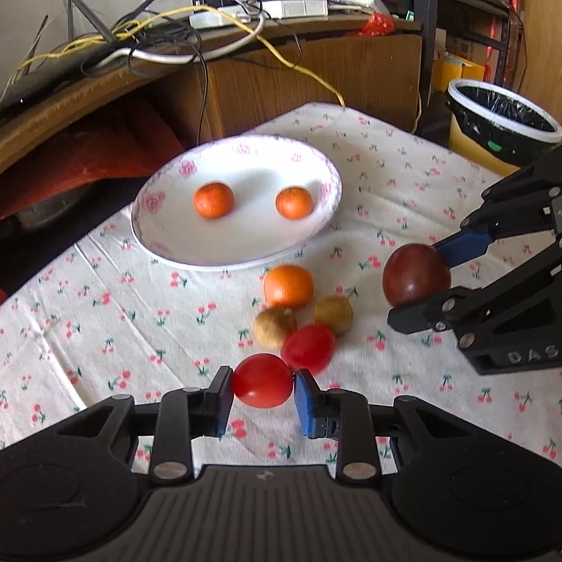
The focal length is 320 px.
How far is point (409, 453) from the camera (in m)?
0.071
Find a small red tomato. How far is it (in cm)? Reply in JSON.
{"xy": [262, 380], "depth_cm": 14.5}
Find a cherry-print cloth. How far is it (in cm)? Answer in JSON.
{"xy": [98, 311], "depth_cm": 24.0}
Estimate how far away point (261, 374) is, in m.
0.147
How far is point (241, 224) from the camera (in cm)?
27.3
